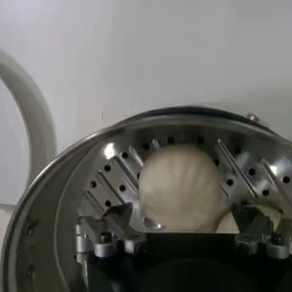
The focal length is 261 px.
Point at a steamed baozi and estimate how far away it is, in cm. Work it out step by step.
Position in the image: (179, 189)
Edges: (141, 196), (219, 181)
Span in the image = √((219 - 141)² + (196 - 181)²) = 79 px
Actual span ≈ 7.6 cm
Distance = focal length · actual span / span in the image = 261 · 7.6 / 79 = 25.1 cm
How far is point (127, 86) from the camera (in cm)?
38.4
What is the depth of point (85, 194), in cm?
26.9
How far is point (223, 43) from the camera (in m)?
0.361
